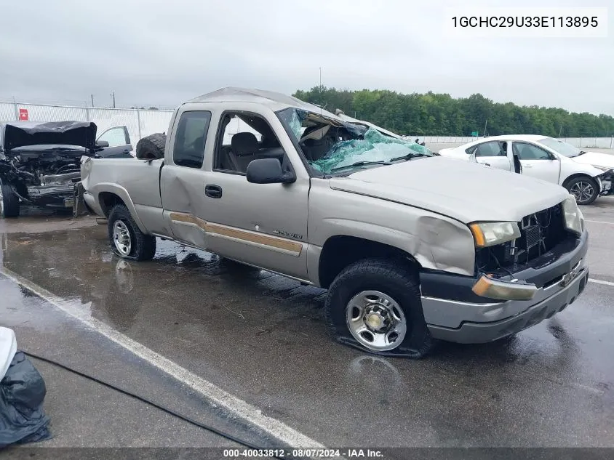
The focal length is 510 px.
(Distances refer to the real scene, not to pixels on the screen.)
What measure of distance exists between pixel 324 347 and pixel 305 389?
0.64m

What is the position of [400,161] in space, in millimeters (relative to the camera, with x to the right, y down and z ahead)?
(815, -596, 4442)

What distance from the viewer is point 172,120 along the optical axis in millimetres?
5237

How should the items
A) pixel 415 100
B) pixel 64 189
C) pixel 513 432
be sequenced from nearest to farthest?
pixel 513 432 < pixel 64 189 < pixel 415 100

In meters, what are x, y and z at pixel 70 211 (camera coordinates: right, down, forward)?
(-5.01, -0.38, 10.78)

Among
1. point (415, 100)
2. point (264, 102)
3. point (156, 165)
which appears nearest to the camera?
point (264, 102)

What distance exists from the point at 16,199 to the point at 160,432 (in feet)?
28.3

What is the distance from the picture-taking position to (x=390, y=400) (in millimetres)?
3192

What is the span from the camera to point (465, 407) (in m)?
3.11

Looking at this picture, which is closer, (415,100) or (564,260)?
(564,260)

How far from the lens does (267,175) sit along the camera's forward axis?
12.5ft

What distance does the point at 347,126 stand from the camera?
490 cm

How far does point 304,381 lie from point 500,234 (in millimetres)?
1592

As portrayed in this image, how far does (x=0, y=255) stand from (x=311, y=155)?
5148mm

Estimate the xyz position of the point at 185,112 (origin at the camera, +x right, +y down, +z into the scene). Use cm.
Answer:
(-122, -118, 509)

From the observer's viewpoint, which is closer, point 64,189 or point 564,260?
point 564,260

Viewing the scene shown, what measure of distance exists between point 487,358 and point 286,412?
161 centimetres

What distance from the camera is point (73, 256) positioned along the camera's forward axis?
6.84 meters

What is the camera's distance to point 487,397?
3.21 m

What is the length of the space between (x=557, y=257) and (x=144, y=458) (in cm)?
288

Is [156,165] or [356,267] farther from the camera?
[156,165]

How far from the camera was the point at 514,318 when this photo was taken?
318cm

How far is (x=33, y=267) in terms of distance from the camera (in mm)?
6353
